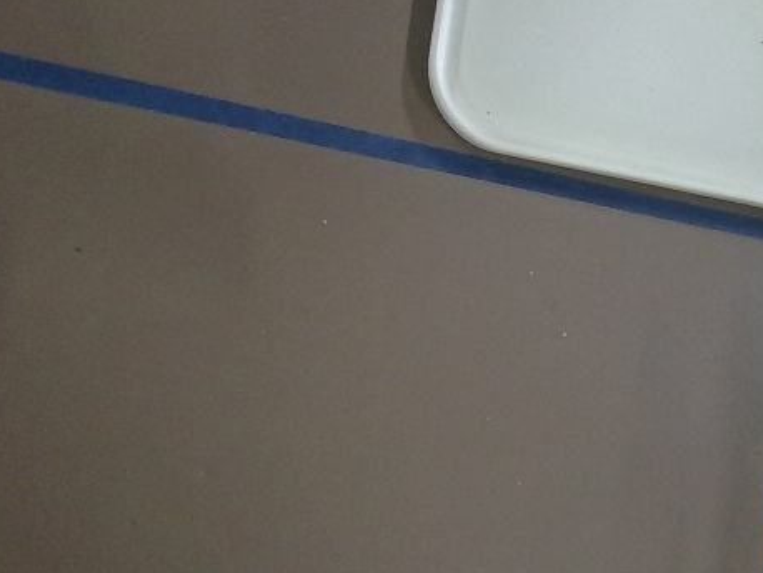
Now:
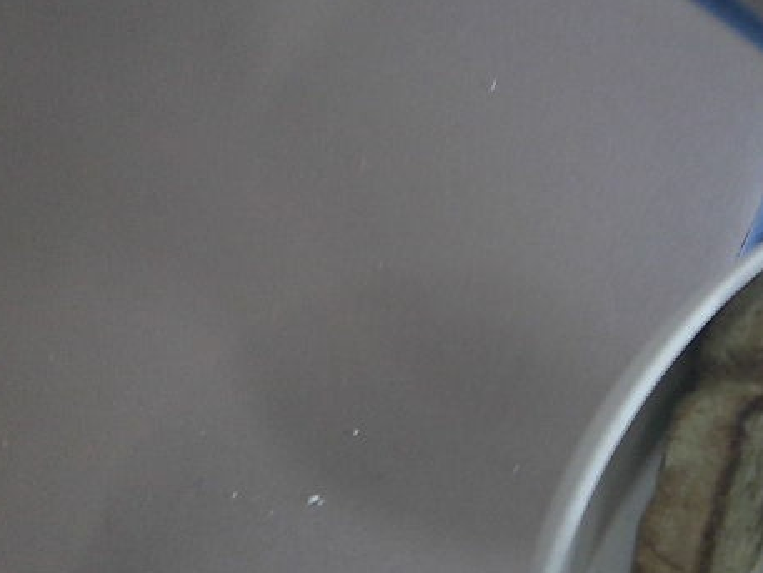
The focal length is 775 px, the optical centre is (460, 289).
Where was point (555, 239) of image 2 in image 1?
[645, 365]
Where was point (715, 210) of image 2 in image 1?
out of view
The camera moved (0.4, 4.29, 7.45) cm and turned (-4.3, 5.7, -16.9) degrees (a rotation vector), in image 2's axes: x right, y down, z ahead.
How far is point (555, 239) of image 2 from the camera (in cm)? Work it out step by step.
Same point in image 1: (645, 365)
Lens distortion: small
Without the rotation = (645, 365) rotated by (4.3, -5.7, 16.9) degrees = (544, 345)
Parallax in y = 345 - 239 = 106 px
Pixels from centre = 345 - 289 = 56 px
Depth = (focal length * move down - pixels from centre * move ahead) / parallax = (775 * 4.29 - 56 * 7.45) / 106 = (3324.75 - 417.2) / 106 = 2907.55 / 106 = 27.4 cm
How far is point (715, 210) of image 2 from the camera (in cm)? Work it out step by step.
Same point in image 1: out of view, so can't triangulate
Depth ~ 29.7 cm
